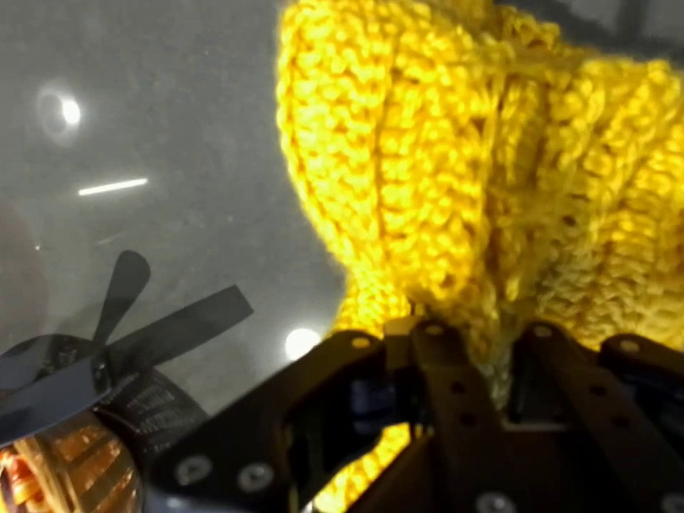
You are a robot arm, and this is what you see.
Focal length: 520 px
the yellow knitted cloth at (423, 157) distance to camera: 5.1 in
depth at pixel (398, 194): 5.2 in
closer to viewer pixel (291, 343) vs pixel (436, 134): pixel (436, 134)
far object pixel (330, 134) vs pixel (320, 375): pixel (330, 134)
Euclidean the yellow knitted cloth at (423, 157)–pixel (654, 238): 2.6 in
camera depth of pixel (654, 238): 5.3 in
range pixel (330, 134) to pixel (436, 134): 1.1 in
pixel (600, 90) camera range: 5.0 in
